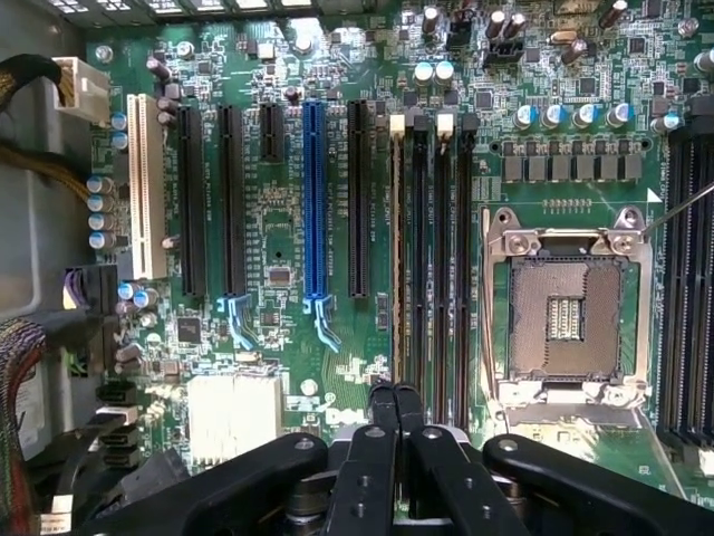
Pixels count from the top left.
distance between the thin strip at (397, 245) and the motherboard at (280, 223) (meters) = 0.058
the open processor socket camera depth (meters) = 0.204
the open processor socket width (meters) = 0.077
